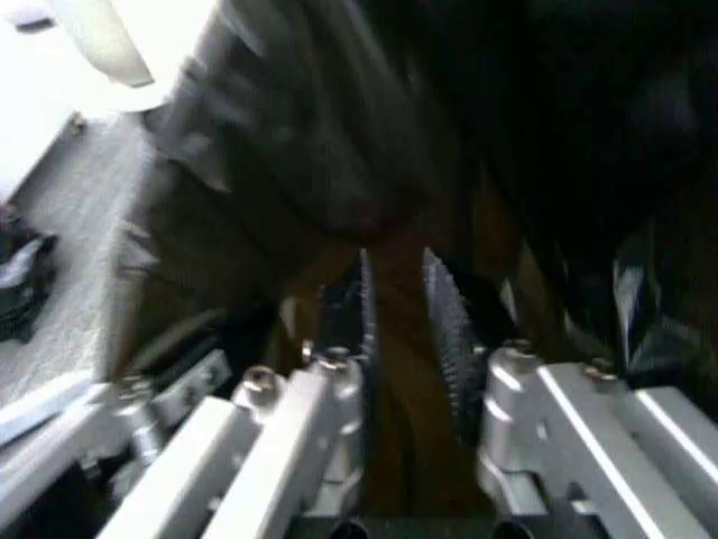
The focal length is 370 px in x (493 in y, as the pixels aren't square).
the surface at (83, 259) depth from viewpoint (cm): 82.4
the surface at (65, 250) z distance from camera (cm): 84.2
further back: the surface at (169, 418) or the surface at (19, 119): surface at (19, 119)
